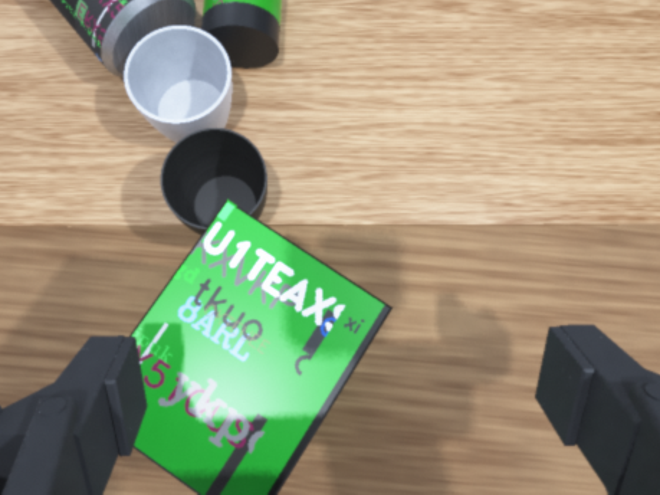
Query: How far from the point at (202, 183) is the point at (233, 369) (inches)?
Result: About 7.5 inches.
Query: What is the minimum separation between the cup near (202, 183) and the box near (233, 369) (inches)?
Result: About 0.7 inches.
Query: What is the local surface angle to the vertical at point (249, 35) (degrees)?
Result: About 1 degree.
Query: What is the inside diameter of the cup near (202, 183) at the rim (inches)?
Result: About 2.1 inches.
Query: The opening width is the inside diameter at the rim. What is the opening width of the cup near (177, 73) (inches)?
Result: About 2.1 inches.
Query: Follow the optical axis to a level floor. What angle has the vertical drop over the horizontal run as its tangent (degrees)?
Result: About 78 degrees.
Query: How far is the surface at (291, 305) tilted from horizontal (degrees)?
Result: About 0 degrees.
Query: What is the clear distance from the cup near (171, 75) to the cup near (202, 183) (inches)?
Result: About 0.4 inches.
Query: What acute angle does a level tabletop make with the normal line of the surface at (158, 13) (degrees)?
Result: About 0 degrees.
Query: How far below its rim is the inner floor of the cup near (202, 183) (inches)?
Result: About 2.1 inches.
